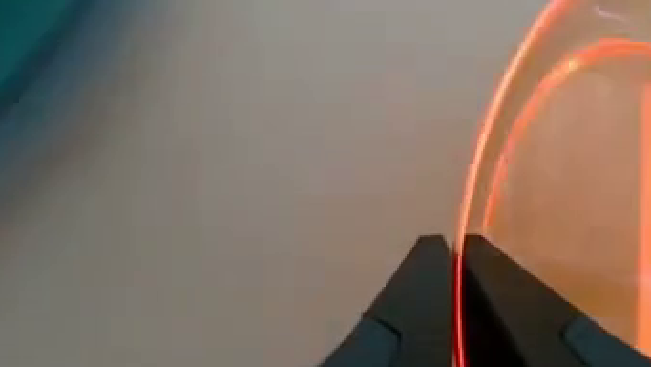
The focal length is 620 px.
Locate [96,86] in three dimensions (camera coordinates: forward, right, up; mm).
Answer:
(153, -54, 23)

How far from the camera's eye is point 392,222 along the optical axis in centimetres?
16.3

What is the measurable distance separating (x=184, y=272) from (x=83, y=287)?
0.021m

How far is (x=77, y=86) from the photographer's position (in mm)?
152

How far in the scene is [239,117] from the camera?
160mm

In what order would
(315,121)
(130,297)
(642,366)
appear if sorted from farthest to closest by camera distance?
(315,121) > (130,297) > (642,366)

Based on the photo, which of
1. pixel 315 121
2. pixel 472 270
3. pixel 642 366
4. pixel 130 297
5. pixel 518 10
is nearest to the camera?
pixel 642 366

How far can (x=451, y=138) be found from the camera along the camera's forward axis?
0.173 m

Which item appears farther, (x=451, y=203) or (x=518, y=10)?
(x=518, y=10)

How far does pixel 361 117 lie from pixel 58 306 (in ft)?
0.281

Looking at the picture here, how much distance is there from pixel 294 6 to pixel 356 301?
8.1 centimetres

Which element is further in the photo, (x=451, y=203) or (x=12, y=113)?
(x=451, y=203)

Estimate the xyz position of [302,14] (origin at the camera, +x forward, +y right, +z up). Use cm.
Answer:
(17.2, -0.6, 4.7)

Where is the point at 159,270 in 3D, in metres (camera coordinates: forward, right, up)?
(0.147, -0.038, -0.020)

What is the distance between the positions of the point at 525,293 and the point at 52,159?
11.3 cm

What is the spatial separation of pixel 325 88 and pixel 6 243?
83 mm

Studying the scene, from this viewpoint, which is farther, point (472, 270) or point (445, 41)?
point (445, 41)

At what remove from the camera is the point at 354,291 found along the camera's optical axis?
0.511 ft

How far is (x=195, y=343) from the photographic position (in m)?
0.145

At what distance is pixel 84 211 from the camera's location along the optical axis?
145mm

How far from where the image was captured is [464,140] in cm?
17.4

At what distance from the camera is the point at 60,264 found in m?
0.142

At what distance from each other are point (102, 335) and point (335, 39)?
0.095 meters
